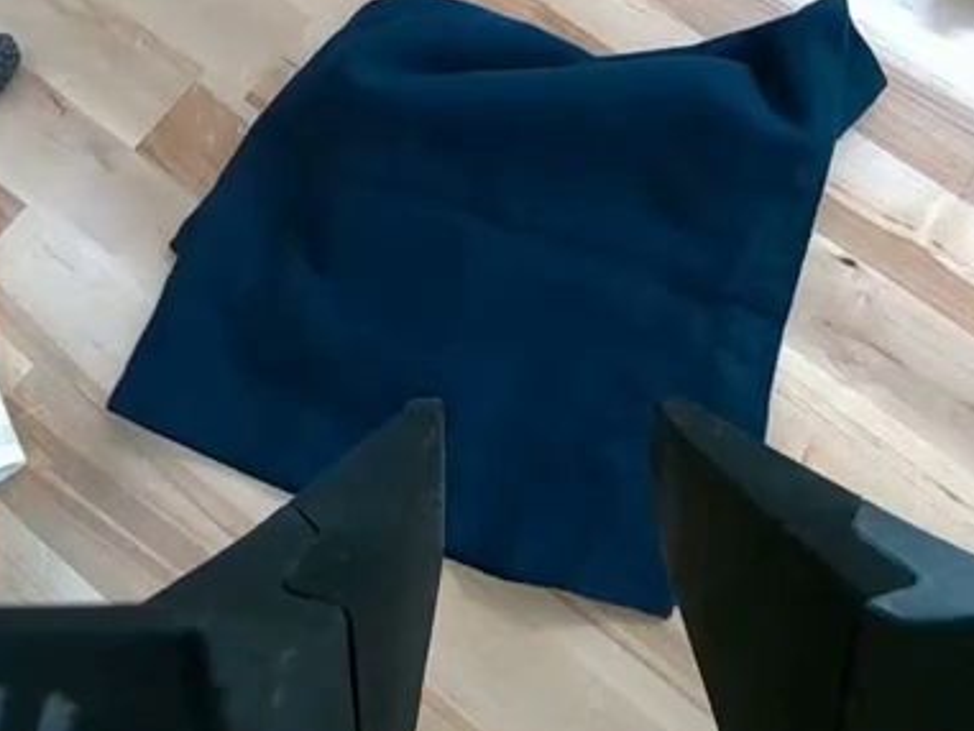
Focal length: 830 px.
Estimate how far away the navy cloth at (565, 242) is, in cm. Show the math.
Real size ≈ 21.6 cm
Endpoints: (260, 117), (782, 332)
Apparent size = √((782 - 260)² + (332 - 117)²) = 565 px
Distance = focal length × real size / apparent size = 830 × 21.6 / 565 = 31.7 cm
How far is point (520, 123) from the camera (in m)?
0.300
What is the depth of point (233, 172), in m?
0.327
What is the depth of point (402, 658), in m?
0.077
